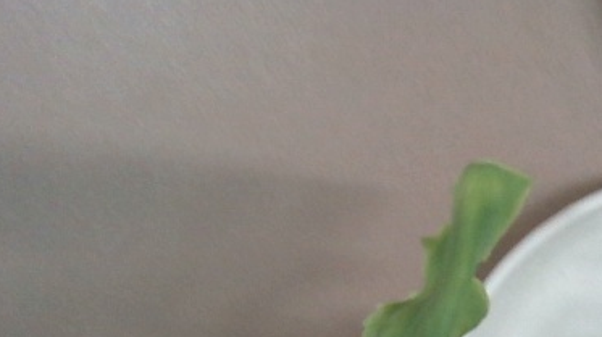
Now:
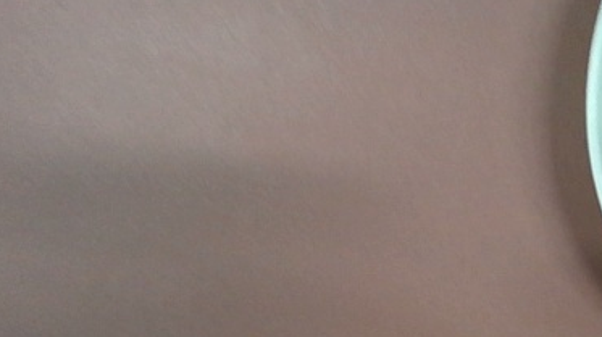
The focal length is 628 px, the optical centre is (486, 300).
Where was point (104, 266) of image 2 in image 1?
[144, 98]
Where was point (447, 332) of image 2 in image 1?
[499, 159]
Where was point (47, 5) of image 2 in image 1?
out of view
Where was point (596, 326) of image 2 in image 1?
out of view
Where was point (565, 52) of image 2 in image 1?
out of view
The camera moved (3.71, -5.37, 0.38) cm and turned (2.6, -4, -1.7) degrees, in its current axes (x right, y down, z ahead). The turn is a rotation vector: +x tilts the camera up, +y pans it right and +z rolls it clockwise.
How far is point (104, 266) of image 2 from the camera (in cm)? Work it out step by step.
Same point in image 1: (144, 98)
Lens distortion: small
Corrected for the turn = (144, 98) rotated by (-2.6, 4, 1.7) degrees = (208, 126)
Parallax in y = 126 − 266 = -140 px
Pixels from centre = 126 − 300 = -174 px
Depth = (focal length × move down − pixels from centre × move ahead) ÷ parallax = (628 × (-5.37) − (-174) × 0.38) ÷ (-140) = (-3372.36 − (-66.12)) ÷ (-140) = -3306.24 ÷ (-140) = 23.6 cm
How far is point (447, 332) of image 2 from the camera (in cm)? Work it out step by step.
Same point in image 1: (499, 159)
Lens distortion: small
Corrected for the turn = (499, 159) rotated by (-2.6, 4, 1.7) degrees = (546, 189)
Parallax in y = 189 − 332 = -143 px
Pixels from centre = 189 − 300 = -111 px
Depth = (focal length × move down − pixels from centre × move ahead) ÷ parallax = (628 × (-5.37) − (-111) × 0.38) ÷ (-143) = (-3372.36 − (-42.18)) ÷ (-143) = -3330.18 ÷ (-143) = 23.3 cm
